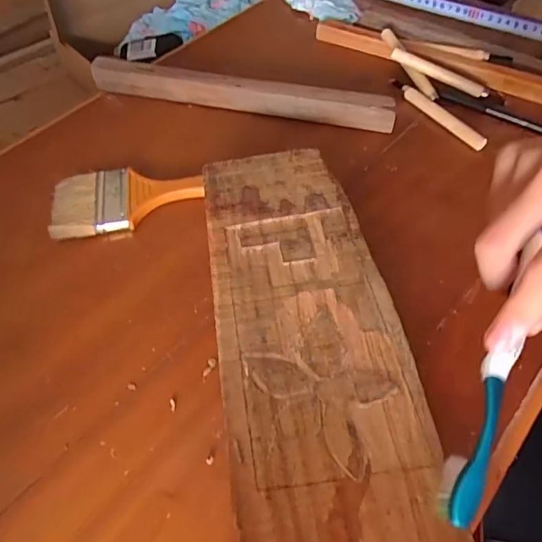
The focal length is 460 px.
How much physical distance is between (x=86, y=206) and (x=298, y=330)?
0.743 feet

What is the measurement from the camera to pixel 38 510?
0.27 metres

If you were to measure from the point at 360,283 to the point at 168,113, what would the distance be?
315mm

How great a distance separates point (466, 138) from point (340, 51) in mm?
203

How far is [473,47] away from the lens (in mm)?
488

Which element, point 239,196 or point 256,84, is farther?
point 256,84

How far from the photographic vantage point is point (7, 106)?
2.384 feet

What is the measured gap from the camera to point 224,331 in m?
0.28

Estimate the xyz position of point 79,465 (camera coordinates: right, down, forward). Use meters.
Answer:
(-0.117, 0.120, 0.281)

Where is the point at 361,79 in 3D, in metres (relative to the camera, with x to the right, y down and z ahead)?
(0.101, -0.214, 0.511)

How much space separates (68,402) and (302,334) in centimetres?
16.4

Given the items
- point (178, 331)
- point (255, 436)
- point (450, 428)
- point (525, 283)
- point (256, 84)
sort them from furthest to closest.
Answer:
point (256, 84) > point (178, 331) > point (450, 428) > point (255, 436) > point (525, 283)

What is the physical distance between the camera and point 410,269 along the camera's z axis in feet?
1.17

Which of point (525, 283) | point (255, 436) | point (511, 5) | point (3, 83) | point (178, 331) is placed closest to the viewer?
point (525, 283)

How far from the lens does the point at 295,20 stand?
1.930 feet

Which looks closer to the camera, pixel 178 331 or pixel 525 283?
pixel 525 283

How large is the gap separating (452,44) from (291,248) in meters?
0.34

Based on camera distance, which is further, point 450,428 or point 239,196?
point 239,196

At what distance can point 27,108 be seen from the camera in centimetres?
72.4

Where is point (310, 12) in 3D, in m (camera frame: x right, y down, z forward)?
(0.050, -0.329, 0.582)

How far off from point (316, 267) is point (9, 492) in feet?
0.77

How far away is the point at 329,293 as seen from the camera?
29.9 cm

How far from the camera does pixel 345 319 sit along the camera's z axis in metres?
0.29
